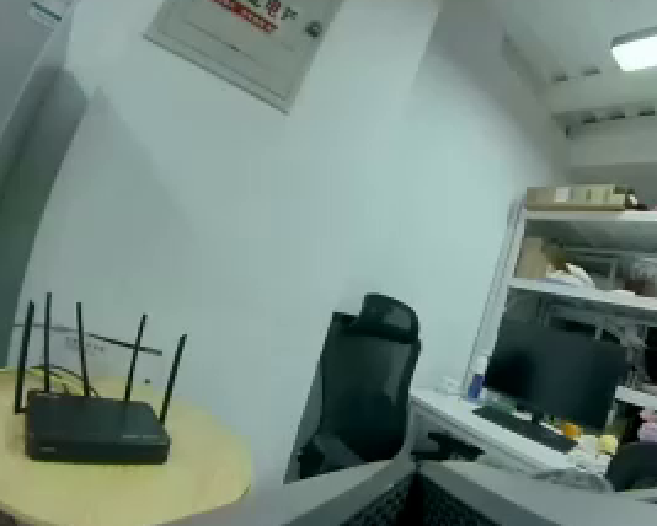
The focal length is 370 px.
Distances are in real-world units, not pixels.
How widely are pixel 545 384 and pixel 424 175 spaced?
1.212 m

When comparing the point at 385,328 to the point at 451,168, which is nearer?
the point at 385,328

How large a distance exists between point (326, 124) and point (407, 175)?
0.652 m

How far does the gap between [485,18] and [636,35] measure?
3.537ft

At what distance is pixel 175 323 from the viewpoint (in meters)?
1.087

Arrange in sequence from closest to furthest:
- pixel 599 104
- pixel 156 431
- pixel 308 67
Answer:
pixel 156 431 < pixel 308 67 < pixel 599 104

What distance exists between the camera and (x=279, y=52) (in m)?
1.147

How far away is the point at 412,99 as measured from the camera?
5.746ft

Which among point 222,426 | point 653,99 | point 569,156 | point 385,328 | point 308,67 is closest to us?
point 222,426

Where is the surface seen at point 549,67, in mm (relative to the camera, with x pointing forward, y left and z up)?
(2236, -1557, 1498)

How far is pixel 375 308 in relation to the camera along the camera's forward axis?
5.125ft

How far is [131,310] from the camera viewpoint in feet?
3.360

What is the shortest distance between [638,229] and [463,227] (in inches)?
41.42

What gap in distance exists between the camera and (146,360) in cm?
103.6

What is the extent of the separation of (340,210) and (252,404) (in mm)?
730

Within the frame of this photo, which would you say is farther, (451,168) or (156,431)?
(451,168)

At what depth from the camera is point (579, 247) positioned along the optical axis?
2294 mm

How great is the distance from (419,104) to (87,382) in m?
1.768

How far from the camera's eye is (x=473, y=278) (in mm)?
2116

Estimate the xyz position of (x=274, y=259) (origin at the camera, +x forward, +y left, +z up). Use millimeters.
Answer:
(1220, 175, 12)

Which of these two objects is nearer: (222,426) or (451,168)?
(222,426)

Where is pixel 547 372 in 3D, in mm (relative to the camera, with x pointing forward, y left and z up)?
(1488, -1010, -524)

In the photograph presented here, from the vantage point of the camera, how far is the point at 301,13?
3.806 ft
